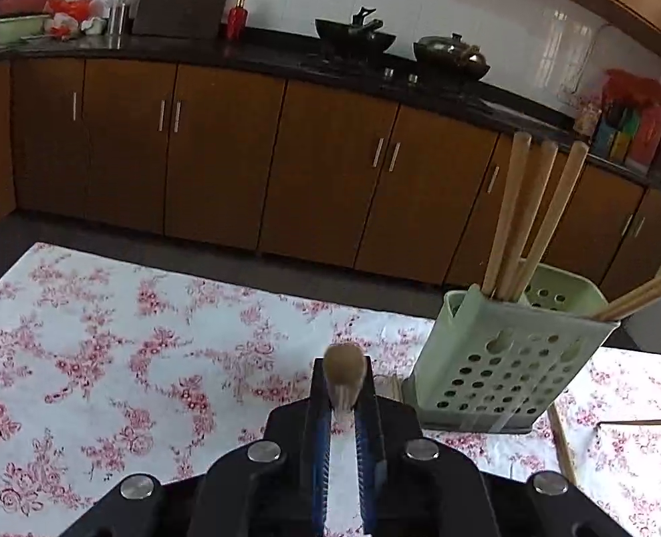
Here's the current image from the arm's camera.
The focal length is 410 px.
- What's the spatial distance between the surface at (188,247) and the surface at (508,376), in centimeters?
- Around 147.6 centimeters, point to point.
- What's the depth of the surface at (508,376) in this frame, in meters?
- Estimated at 0.288 meters.
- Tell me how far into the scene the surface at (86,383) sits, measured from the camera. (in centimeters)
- Roughly 27.4 centimeters.
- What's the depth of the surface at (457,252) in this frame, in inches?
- Its depth is about 62.0 inches.
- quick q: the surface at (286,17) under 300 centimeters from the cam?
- yes
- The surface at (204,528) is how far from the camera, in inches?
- About 2.1 inches.
